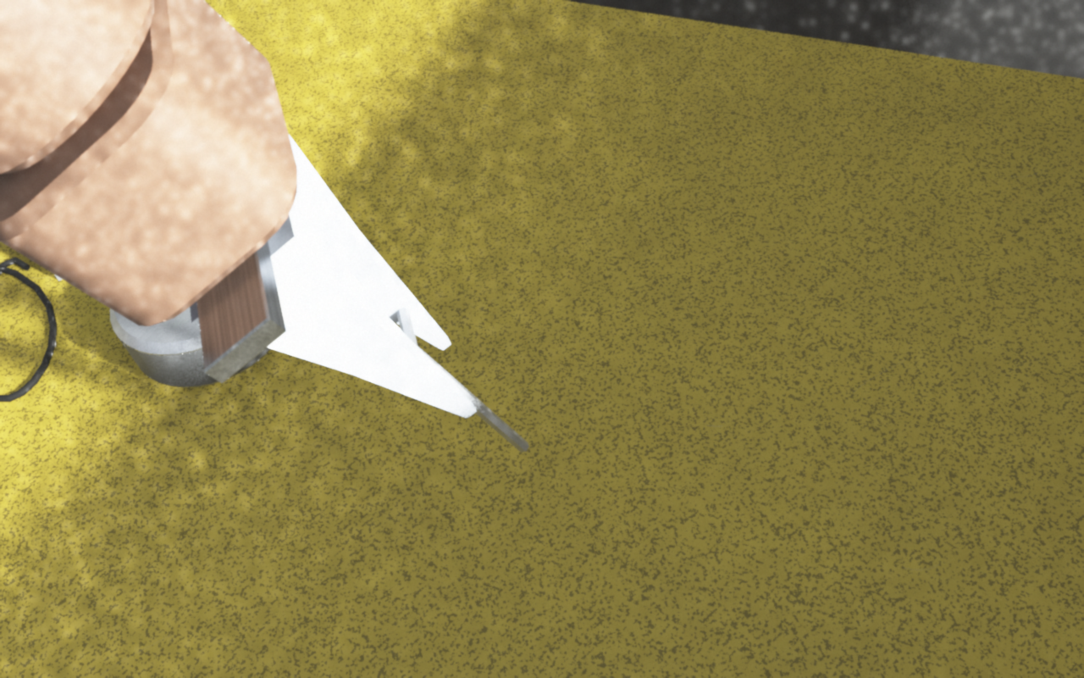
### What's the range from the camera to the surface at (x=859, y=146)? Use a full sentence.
The surface at (x=859, y=146) appears at a camera distance of 56.5 centimetres.

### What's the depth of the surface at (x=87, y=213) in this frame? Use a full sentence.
The photo places the surface at (x=87, y=213) at a depth of 21.1 centimetres.

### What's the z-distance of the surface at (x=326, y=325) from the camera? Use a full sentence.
The distance between the lens and the surface at (x=326, y=325) is 26.6 centimetres.

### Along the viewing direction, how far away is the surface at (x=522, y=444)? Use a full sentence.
Relative to the camera, the surface at (x=522, y=444) sits at a depth of 34.9 centimetres.

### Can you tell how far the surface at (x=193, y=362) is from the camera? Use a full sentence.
Looking through the camera, the surface at (x=193, y=362) is about 49.1 centimetres away.

